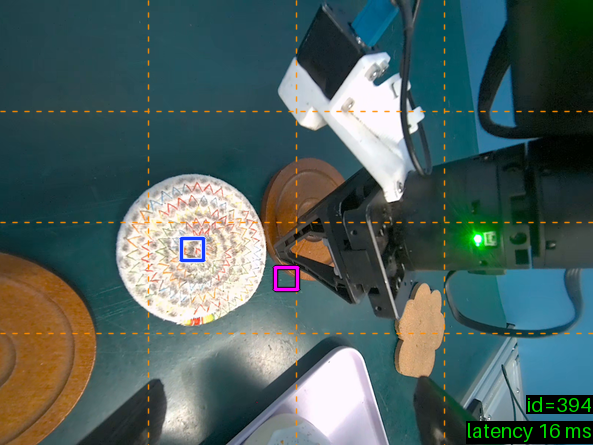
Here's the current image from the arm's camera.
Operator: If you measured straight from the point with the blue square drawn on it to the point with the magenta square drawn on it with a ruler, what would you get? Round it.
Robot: Roughly 4 inches
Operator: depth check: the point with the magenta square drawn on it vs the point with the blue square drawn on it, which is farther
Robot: The point with the magenta square drawn on it
